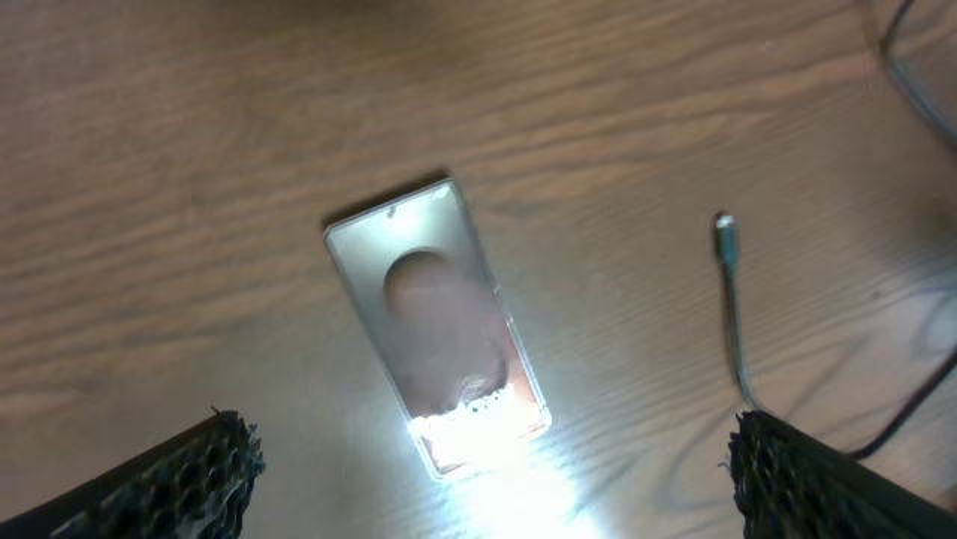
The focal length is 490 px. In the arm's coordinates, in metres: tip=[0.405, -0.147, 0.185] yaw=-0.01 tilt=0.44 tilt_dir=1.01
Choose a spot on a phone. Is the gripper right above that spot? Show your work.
Phone: at (438, 324)
Spot straight below the gripper: (402, 300)
Offset right in the image ≈ 0.021 m
Offset up in the image ≈ -0.015 m
Image right, in the arm's axes = (cos(yaw), sin(yaw)) = (cos(-0.01), sin(-0.01)) = (1.000, -0.010)
Image up, in the arm's axes = (-sin(yaw), cos(yaw)) = (0.010, 1.000)
Move = offset right * image right + offset up * image up = 0.021 * (1.000, -0.010) + (-0.015) * (0.010, 1.000) = (0.021, -0.015) m
New position = tip + move = (0.405, -0.147) + (0.021, -0.015) = (0.426, -0.162) m
Distance to move = sqrt(0.021^2 + (-0.015)^2) = 0.026 m
Lined up (within 0.02 m)? 0.026 >= 0.02, so no
